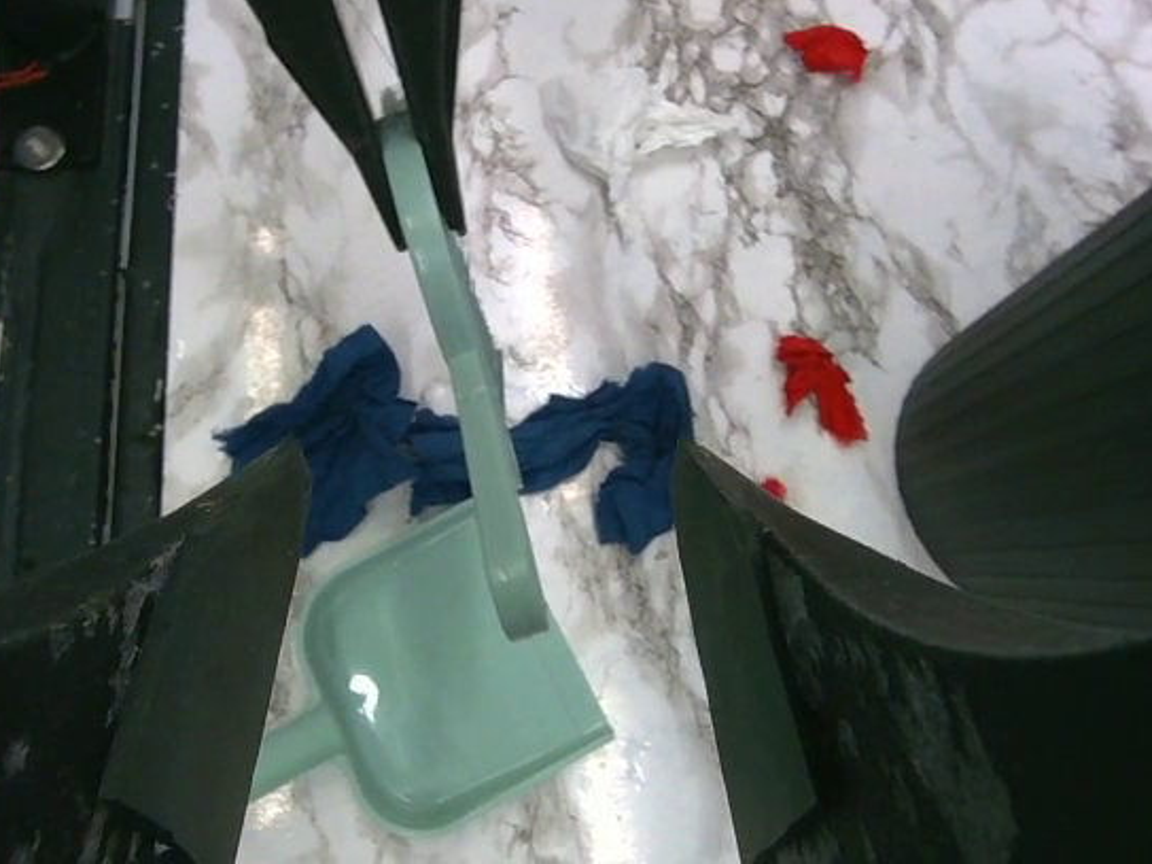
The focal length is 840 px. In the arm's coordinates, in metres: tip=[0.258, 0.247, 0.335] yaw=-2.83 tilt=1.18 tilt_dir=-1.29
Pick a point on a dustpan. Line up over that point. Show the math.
Dustpan: at (457, 699)
Where the gripper would land: (485, 487)
Offset right in the image: about -0.010 m
Offset up in the image: about -0.064 m
Image right, in the arm's axes = (cos(yaw), sin(yaw)) = (cos(-2.83), sin(-2.83)) = (-0.952, -0.307)
Image up, in the arm's axes = (-sin(yaw), cos(yaw)) = (0.307, -0.952)
Move = offset right * image right + offset up * image up = -0.010 * (-0.952, -0.307) + (-0.064) * (0.307, -0.952) = (-0.010, 0.064) m
Target = tip + move = (0.258, 0.247) + (-0.010, 0.064) = (0.248, 0.311) m
Distance to move = sqrt((-0.010)^2 + 0.064^2) = 0.065 m
Already lined up (within 0.02 m)? 0.065 >= 0.02, so no
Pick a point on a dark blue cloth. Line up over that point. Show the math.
Dark blue cloth: at (368, 440)
Where the gripper would land: (485, 487)
Offset right in the image: about -0.056 m
Offset up in the image: about 0.066 m
Image right, in the arm's axes = (cos(yaw), sin(yaw)) = (cos(-2.83), sin(-2.83)) = (-0.952, -0.307)
Image up, in the arm's axes = (-sin(yaw), cos(yaw)) = (0.307, -0.952)
Move = offset right * image right + offset up * image up = -0.056 * (-0.952, -0.307) + 0.066 * (0.307, -0.952) = (0.074, -0.046) m
Target = tip + move = (0.258, 0.247) + (0.074, -0.046) = (0.332, 0.201) m
Distance to move = sqrt(0.074^2 + (-0.046)^2) = 0.087 m
Already lined up (within 0.02 m)? 0.087 >= 0.02, so no
